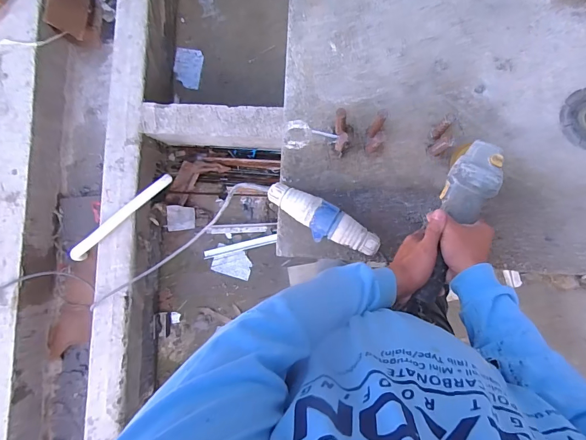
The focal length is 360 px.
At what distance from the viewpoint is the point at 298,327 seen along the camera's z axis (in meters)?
0.332

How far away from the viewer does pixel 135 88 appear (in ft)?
3.983

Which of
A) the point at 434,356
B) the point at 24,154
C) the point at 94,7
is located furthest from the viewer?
the point at 94,7

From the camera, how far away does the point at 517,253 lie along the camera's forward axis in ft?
1.895

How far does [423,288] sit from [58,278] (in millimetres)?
1452

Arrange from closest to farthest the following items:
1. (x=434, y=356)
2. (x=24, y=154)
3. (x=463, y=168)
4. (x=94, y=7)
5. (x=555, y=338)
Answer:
(x=434, y=356) < (x=463, y=168) < (x=555, y=338) < (x=24, y=154) < (x=94, y=7)

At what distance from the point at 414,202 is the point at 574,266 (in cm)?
28.6

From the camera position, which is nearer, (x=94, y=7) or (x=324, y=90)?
(x=324, y=90)

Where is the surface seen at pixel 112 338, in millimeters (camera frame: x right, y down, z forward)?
(-577, 382, 1210)

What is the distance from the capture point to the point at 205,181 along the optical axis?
1374mm

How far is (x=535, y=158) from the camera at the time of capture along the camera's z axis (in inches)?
22.66

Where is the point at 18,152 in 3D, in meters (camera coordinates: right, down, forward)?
(-0.941, -0.234, 1.323)

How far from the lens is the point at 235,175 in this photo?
4.474 ft

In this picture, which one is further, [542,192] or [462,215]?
[542,192]

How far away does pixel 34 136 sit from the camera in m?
1.340

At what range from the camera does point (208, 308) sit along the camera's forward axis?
1.390 m

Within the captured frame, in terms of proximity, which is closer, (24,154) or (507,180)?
(507,180)

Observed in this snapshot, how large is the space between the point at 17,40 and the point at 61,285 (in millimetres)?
885

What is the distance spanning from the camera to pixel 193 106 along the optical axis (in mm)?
1206

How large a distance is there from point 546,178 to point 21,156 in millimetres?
1566

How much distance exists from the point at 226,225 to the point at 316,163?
2.670ft

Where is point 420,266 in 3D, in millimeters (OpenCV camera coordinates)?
(175, 63, 472)

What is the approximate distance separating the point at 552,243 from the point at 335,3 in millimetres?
557
